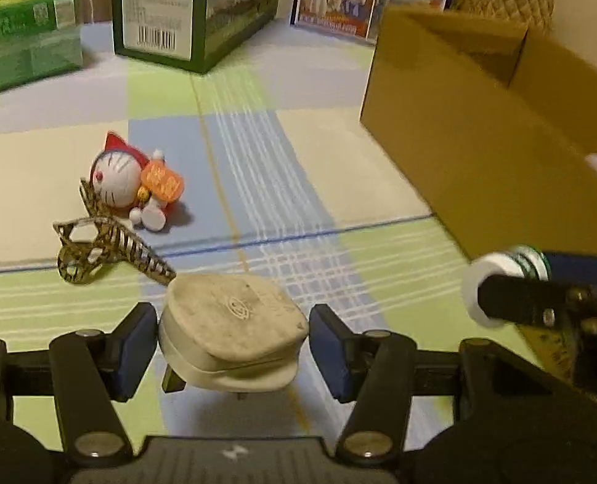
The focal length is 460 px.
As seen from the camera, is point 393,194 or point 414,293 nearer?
point 414,293

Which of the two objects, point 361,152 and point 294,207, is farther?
point 361,152

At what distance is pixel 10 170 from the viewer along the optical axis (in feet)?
1.06

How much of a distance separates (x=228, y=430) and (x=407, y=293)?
153mm

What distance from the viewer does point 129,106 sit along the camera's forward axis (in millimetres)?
418

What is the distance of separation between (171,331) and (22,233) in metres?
0.21

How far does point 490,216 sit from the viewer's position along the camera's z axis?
0.31 m

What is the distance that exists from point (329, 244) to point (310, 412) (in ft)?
0.43

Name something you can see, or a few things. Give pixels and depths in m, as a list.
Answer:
- patterned hair clip (99,247): 0.283 m
- dirty white plug adapter (231,330): 0.141 m
- Doraemon toy (136,182): 0.294 m
- cardboard box (462,130): 0.318 m

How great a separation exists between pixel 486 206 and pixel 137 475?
0.31m

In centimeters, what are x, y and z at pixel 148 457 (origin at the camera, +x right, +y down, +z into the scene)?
(-2.0, 3.1, 5.8)

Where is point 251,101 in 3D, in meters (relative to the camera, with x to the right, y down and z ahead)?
(-0.047, -0.144, 0.457)

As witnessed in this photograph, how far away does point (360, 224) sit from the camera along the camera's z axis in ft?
1.16

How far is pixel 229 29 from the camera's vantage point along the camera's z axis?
50.7 centimetres

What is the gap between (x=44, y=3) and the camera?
37.2 centimetres

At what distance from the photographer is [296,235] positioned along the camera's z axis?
332 millimetres

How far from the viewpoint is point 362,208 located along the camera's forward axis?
0.37m

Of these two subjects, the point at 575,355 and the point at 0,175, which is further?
the point at 0,175
